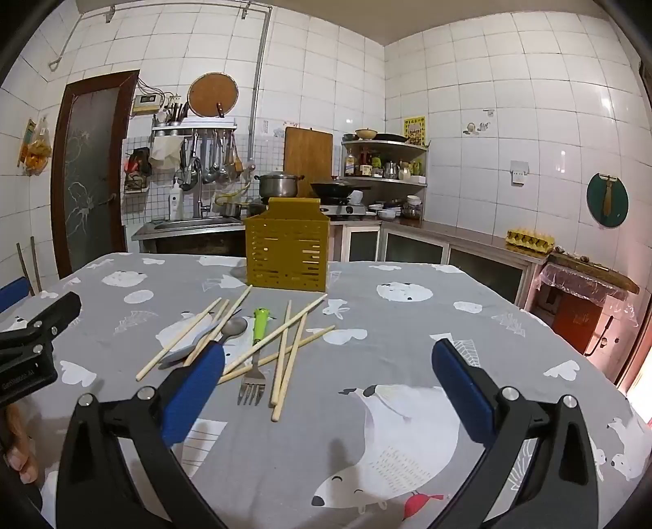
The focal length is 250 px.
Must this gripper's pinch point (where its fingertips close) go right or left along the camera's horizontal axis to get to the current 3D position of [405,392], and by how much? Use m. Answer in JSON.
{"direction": "right", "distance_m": 0.077}

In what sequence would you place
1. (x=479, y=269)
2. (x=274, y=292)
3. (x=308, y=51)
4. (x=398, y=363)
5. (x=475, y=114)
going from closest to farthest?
(x=398, y=363) → (x=274, y=292) → (x=479, y=269) → (x=475, y=114) → (x=308, y=51)

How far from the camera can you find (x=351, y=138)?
1973 mm

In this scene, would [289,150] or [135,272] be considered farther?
[289,150]

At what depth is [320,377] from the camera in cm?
23.9

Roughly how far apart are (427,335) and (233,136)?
1742 mm

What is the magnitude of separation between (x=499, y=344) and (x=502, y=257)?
0.970m

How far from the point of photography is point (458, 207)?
1.751 metres

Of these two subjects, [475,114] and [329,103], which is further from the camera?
[329,103]

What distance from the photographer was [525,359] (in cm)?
24.1

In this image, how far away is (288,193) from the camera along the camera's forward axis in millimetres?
1476

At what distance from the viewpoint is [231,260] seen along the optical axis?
589 millimetres

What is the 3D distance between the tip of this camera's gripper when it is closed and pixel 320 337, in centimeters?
19.3

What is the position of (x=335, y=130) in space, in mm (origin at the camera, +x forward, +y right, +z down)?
(1959, 76, -1189)

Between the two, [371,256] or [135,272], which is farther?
[371,256]

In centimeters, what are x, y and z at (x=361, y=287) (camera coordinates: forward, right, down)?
(47.9, 6.6, 4.0)

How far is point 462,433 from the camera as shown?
0.158 m

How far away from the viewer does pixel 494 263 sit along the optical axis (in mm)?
1094

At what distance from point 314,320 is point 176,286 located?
0.286m

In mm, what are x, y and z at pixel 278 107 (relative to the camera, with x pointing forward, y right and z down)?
(1631, -370, -1237)

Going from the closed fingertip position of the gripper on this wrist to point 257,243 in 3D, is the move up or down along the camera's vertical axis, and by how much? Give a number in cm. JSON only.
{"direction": "up", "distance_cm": 8.0}

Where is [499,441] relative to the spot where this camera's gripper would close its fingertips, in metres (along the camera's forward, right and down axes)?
(-0.089, 0.043, 0.008)

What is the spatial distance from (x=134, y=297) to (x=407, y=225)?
1494mm

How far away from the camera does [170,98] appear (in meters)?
1.155

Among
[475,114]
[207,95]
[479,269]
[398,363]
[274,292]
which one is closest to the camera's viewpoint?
[398,363]

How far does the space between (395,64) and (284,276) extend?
2680 mm

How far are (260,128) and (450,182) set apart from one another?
1539mm
